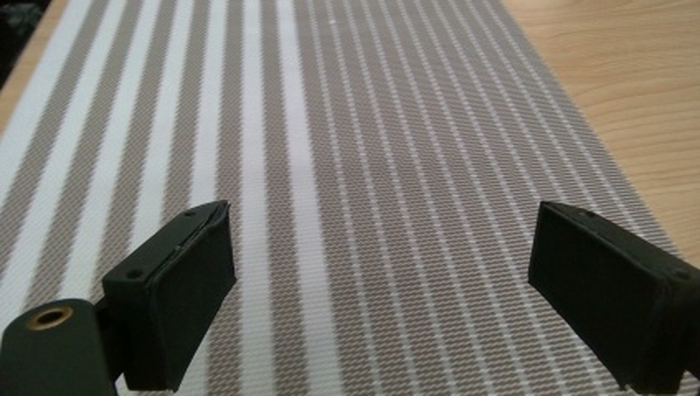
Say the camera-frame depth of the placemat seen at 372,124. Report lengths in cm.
18.7 centimeters

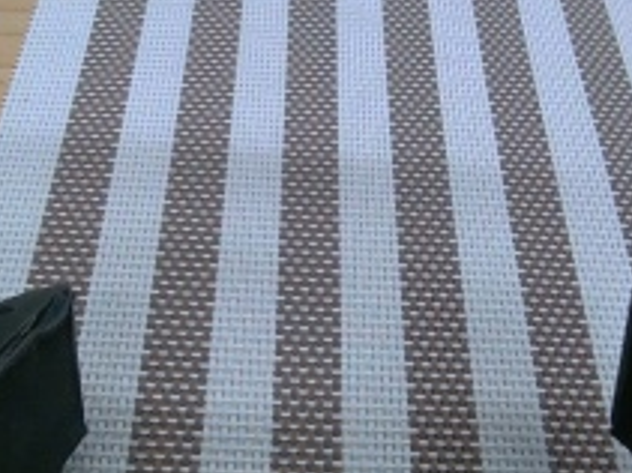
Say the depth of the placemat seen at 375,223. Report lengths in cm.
12.7 centimeters

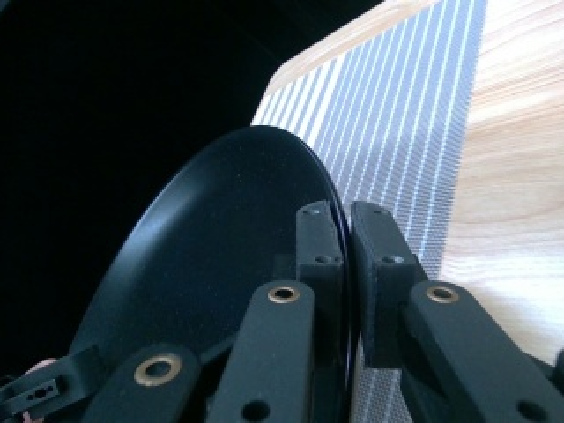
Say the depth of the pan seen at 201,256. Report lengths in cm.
21.1 centimeters

